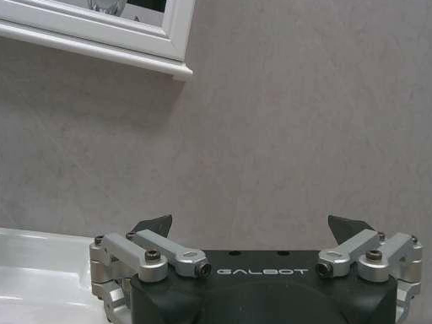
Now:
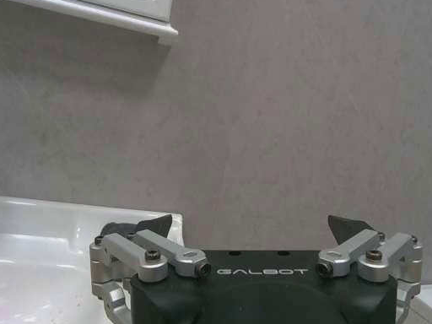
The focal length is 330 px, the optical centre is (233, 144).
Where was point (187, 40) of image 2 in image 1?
[201, 77]
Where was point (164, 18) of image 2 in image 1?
[179, 57]
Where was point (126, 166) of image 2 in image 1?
[139, 200]
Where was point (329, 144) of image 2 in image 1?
[343, 178]
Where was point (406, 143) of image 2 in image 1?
[423, 176]
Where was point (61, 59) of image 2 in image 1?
[78, 95]
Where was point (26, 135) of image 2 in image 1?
[42, 169]
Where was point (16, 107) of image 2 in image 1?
[33, 142]
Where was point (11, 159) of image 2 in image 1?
[26, 192]
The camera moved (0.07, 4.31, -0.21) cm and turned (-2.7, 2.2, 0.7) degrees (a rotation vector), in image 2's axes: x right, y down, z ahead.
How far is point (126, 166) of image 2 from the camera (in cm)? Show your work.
Match in image 1: (139, 200)
Lens distortion: small
With the camera's turn undone = (139, 200) rotated by (2.7, -2.2, -0.7) degrees = (126, 186)
Disparity in y = 186 - 166 = 20 px
Pixels from centre = 186 - 144 = 42 px
Depth = (focal length · move down - pixels from centre · move ahead) / disparity = (330 · 4.31 - 42 · (-0.21)) / 20 = (1422.3 - (-8.82)) / 20 = 1431.12 / 20 = 71.6 cm
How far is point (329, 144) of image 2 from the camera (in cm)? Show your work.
Match in image 1: (343, 178)
Lens distortion: small
With the camera's turn undone = (343, 178) rotated by (2.7, -2.2, -0.7) degrees = (329, 161)
Disparity in y = 161 - 144 = 17 px
Pixels from centre = 161 - 144 = 17 px
Depth = (focal length · move down - pixels from centre · move ahead) / disparity = (330 · 4.31 - 17 · (-0.21)) / 17 = (1422.3 - (-3.57)) / 17 = 1425.87 / 17 = 83.9 cm
